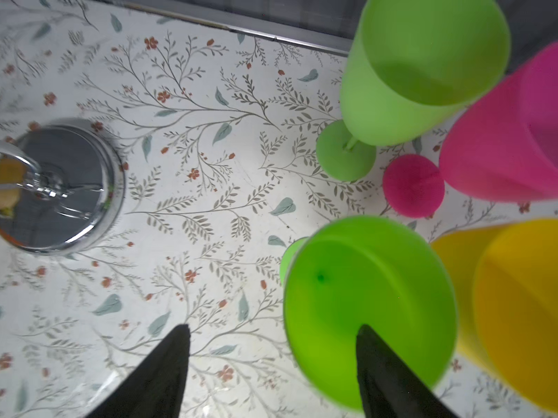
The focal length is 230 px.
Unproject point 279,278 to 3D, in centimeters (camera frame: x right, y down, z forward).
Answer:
(0.0, 7.5, 27.4)

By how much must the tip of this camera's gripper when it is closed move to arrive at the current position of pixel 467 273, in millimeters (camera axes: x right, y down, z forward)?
(97, -19, 24)

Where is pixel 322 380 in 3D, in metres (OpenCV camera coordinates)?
(0.021, 0.078, 0.117)

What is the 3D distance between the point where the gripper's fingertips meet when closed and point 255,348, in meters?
0.195

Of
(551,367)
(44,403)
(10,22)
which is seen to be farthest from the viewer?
(10,22)

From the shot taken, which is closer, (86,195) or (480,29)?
(480,29)

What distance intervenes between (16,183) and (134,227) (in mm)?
130

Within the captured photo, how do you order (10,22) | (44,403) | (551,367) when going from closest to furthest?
(551,367), (44,403), (10,22)

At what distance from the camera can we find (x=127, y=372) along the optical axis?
0.840 ft

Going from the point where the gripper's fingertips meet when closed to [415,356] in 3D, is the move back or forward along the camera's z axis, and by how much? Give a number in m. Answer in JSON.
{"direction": "forward", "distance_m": 0.033}

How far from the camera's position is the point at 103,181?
10.23 inches

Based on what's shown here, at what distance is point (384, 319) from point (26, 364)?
1.221 ft

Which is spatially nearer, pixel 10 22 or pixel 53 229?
pixel 53 229

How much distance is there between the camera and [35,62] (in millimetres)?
299

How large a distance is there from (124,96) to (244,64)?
16.0 cm

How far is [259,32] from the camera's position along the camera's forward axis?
32.0 centimetres

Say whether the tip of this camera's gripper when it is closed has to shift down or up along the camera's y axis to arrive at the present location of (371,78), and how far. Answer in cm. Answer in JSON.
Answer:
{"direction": "up", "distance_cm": 11.7}

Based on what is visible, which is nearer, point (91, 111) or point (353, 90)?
point (353, 90)

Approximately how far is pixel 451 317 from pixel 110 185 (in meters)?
0.320

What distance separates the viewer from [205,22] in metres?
0.318

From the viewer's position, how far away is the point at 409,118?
0.137m

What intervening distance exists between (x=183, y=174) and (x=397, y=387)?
0.914ft

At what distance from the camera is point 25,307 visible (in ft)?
0.857

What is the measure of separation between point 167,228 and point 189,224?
25 millimetres

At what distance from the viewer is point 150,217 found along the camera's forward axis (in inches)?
10.95

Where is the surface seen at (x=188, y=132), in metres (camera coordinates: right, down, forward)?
(-0.115, -0.092, 0.293)

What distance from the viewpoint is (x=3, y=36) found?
11.90 inches
